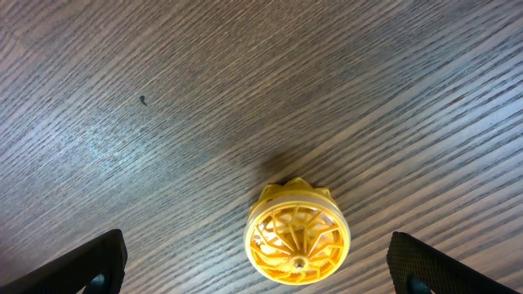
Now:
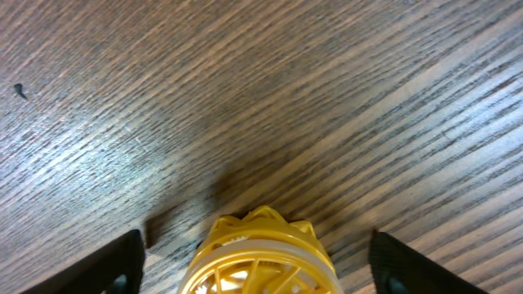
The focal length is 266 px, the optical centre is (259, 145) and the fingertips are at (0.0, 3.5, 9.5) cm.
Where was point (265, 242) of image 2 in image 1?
[301, 197]
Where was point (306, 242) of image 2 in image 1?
[326, 198]
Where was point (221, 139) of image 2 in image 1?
[271, 133]
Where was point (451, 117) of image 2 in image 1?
[423, 120]
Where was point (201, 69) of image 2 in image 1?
[261, 88]
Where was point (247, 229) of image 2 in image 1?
[287, 189]
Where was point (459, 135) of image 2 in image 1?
[428, 132]
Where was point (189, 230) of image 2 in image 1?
[246, 194]
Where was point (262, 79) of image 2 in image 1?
[300, 95]
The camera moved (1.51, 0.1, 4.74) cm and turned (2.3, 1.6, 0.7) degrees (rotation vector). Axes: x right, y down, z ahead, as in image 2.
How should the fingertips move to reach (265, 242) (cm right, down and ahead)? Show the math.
Same point in image 1: (301, 197)
Lens distortion: small
Without the rotation = (301, 197) rotated by (-2.3, -1.6, -0.7) degrees = (294, 207)
Disparity in y = 207 - 242 = -35 px
Pixels from centre = 207 - 145 = 62 px
Depth = (focal length * move down - pixels from centre * move ahead) / disparity = (266 * 0.1 - 62 * 4.74) / (-35) = (26.6 - 293.88) / (-35) = -267.28 / (-35) = 7.6 cm
Right of the camera = (x - centre x) * depth / focal length = (265 - 259) * 7.6 / 266 = 0.2 cm
Down from the camera = (y - centre y) * depth / focal length = (242 - 145) * 7.6 / 266 = 2.8 cm
From the fingertips = (right, down, depth) - fingertips = (0.2, 2.8, 7.6) - (0.0, 3.5, 9.5) = (0.2, -0.7, -1.9) cm
Would closing now pinch that exact spot? maybe
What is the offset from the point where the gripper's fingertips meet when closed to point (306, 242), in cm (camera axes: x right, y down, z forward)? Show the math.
Same point in image 1: (326, 198)
Lens distortion: small
Without the rotation = (326, 198) rotated by (-2.3, -1.6, -0.7) degrees = (319, 208)
Disparity in y = 208 - 242 = -34 px
Pixels from centre = 208 - 145 = 63 px
Depth = (focal length * move down - pixels from centre * move ahead) / disparity = (266 * 0.1 - 63 * 4.74) / (-34) = (26.6 - 298.62) / (-34) = -272.02 / (-34) = 8.0 cm
Right of the camera = (x - centre x) * depth / focal length = (306 - 259) * 8.0 / 266 = 1.4 cm
Down from the camera = (y - centre y) * depth / focal length = (242 - 145) * 8.0 / 266 = 2.9 cm
From the fingertips = (right, down, depth) - fingertips = (1.4, 2.9, 8.0) - (0.0, 3.5, 9.5) = (1.4, -0.6, -1.5) cm
Would closing now pinch that exact spot? maybe
